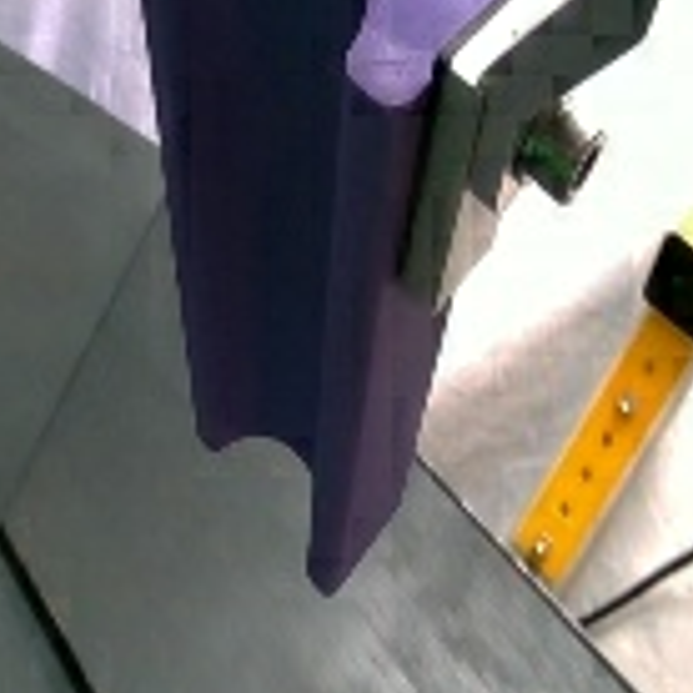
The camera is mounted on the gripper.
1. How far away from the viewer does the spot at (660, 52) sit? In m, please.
0.550
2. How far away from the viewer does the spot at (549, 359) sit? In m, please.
0.543
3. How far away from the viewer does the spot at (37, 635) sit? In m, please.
0.382
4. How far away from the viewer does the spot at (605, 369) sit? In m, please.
0.531
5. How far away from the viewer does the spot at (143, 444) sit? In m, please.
0.439
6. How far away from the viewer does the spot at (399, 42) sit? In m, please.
0.116
